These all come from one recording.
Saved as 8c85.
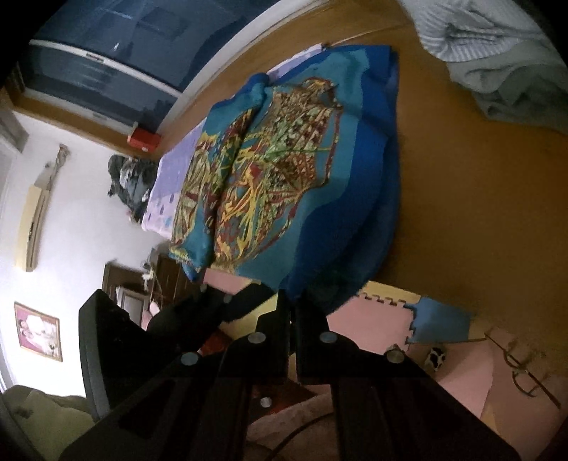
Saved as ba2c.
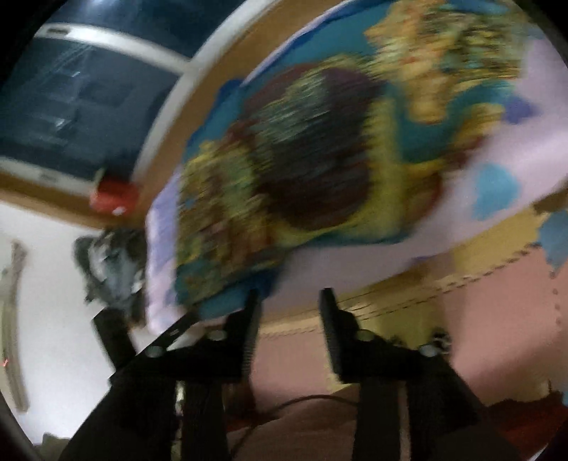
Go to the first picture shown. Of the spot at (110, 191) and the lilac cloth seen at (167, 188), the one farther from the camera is the spot at (110, 191).
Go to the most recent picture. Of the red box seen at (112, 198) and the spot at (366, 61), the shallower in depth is the spot at (366, 61).
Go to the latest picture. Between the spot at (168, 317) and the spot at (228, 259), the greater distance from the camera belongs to the spot at (168, 317).
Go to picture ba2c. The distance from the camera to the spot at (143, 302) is 29 inches.
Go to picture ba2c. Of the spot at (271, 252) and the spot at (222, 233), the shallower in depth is the spot at (271, 252).
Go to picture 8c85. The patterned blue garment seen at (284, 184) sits 10 inches from the camera.
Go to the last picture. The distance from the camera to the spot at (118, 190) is 25 inches.
